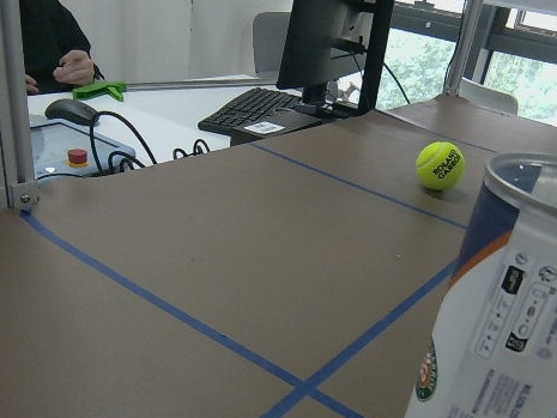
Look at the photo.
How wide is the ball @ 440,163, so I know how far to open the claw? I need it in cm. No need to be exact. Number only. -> 7
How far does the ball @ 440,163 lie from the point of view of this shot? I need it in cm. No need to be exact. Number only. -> 77
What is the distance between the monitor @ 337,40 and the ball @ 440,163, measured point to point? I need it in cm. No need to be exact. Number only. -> 57
